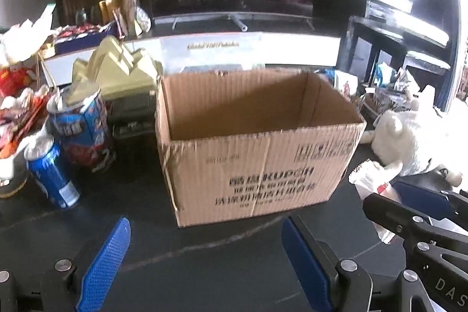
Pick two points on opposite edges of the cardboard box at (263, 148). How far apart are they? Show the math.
Actual span ≈ 20.3 cm
Opposite edges: (252, 70), (272, 212)
Span in pixels = √((272 − 252)² + (212 − 70)²) = 143 px
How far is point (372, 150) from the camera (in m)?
0.410
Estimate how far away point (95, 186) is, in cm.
36.9
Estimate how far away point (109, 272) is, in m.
0.082
